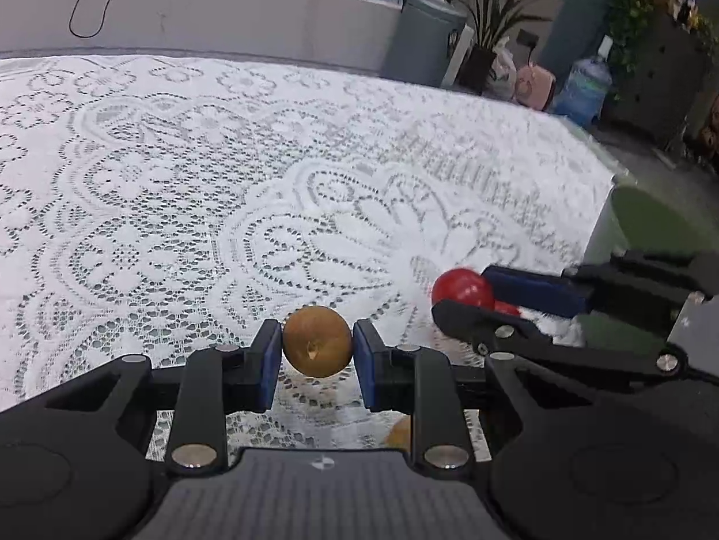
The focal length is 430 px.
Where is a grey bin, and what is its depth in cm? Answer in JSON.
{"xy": [420, 49], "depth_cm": 152.1}
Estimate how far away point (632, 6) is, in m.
1.868
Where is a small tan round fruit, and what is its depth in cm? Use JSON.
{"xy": [314, 336], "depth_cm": 14.6}
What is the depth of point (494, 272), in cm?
19.1
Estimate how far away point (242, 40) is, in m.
1.524
